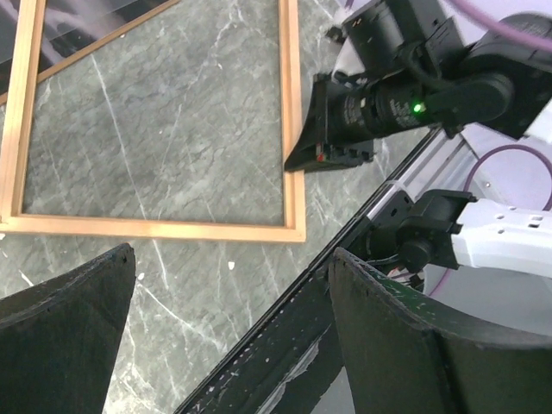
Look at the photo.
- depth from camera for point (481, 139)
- About 67.4 centimeters.
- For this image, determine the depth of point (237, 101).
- About 49.9 centimeters.
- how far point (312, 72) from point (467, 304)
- About 43.9 centimeters.
